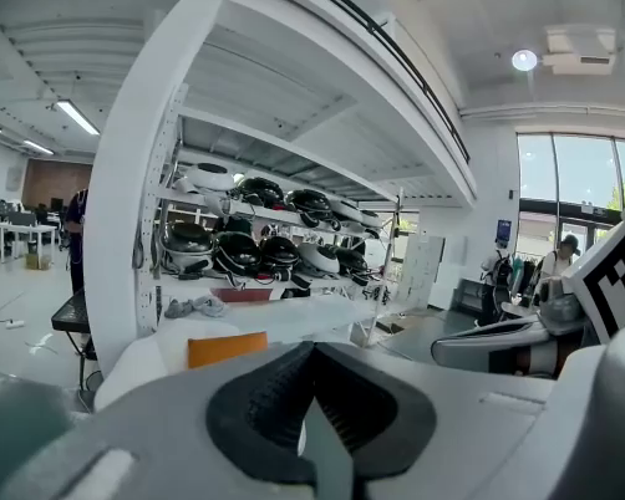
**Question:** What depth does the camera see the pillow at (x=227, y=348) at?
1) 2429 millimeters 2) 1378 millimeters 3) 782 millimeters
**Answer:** 3

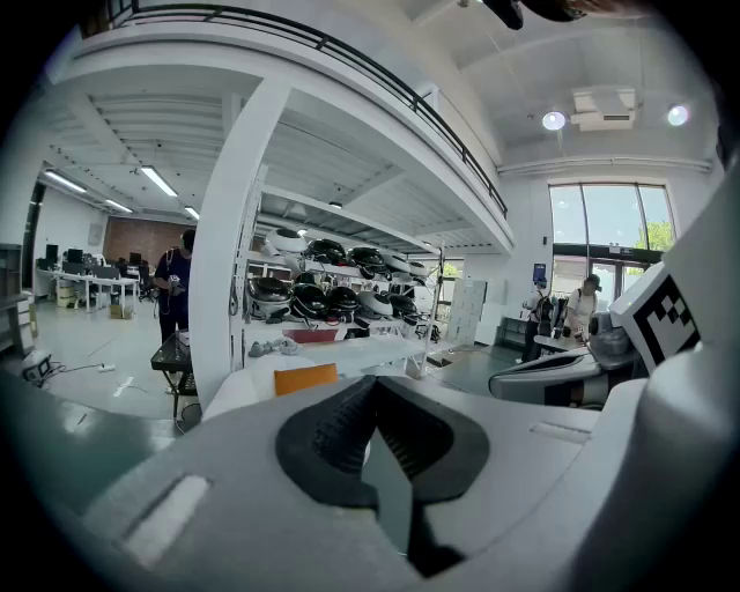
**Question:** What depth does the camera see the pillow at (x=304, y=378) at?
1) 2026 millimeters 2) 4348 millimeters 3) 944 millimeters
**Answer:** 3

